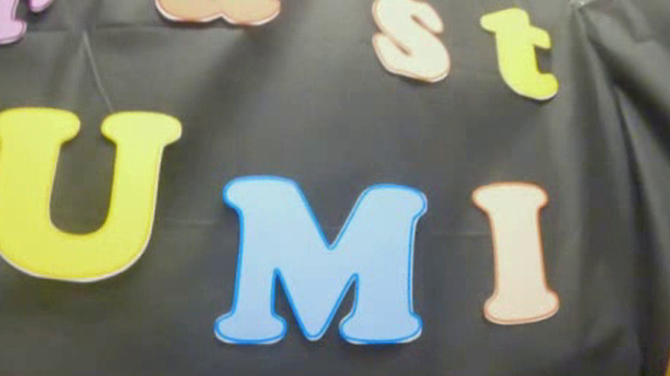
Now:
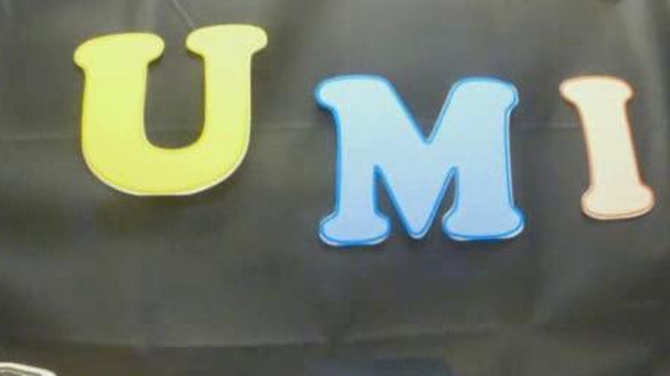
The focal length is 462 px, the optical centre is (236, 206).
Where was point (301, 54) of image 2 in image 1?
[215, 149]
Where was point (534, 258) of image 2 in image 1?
[432, 359]
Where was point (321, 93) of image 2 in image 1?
[229, 192]
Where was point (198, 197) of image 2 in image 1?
[96, 284]
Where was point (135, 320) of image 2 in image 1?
out of view
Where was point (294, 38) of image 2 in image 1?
[209, 132]
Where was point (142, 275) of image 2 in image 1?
[32, 354]
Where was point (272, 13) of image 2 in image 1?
[191, 104]
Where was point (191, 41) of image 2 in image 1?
[107, 125]
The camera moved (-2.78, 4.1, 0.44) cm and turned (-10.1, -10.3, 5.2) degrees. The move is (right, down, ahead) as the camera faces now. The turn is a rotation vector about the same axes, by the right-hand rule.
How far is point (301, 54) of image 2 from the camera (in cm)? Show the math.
Same point in image 1: (215, 149)
Lens distortion: too large to triangulate
Depth by eye ≈ 73.5 cm
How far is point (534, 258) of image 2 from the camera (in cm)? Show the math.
Same point in image 1: (432, 359)
Lens distortion: too large to triangulate
Depth by eye ≈ 68.1 cm
